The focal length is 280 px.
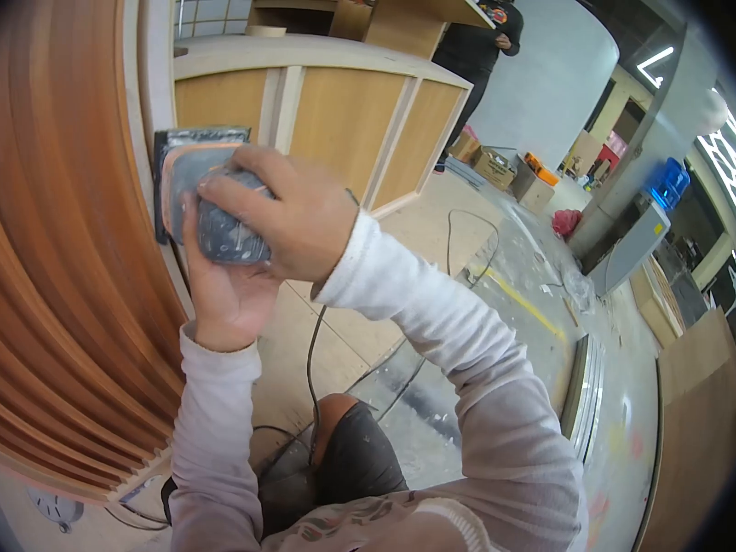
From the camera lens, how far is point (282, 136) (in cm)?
43.5

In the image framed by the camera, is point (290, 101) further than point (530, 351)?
No

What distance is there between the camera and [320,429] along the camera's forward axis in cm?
46.2

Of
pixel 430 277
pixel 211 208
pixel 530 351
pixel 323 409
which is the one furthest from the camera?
pixel 530 351

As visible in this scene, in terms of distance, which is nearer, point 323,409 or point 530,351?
point 323,409

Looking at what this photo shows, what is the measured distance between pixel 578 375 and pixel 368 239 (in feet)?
4.912

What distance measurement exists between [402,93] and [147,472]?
1.080 metres

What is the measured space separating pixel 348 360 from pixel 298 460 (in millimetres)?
331

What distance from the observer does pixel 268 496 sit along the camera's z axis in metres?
0.544

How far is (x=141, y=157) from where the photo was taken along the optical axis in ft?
0.596

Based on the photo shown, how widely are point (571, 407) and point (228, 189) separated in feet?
4.803

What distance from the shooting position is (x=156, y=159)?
17.6 cm

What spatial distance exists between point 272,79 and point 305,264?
1.097ft

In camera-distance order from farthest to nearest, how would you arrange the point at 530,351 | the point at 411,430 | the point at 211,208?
the point at 530,351, the point at 411,430, the point at 211,208

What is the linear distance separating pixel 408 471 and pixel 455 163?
2017 millimetres

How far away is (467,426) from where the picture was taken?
253 millimetres

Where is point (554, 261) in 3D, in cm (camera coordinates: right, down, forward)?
(139.0, -11.2, 177.3)

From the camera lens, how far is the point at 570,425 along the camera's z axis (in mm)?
853

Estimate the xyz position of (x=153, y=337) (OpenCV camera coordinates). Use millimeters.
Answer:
(-272, 79, 279)

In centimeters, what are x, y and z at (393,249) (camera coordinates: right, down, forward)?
(2.1, -2.2, 23.5)

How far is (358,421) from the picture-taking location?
0.474 meters

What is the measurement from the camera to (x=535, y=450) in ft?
0.575

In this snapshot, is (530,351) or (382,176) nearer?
(382,176)
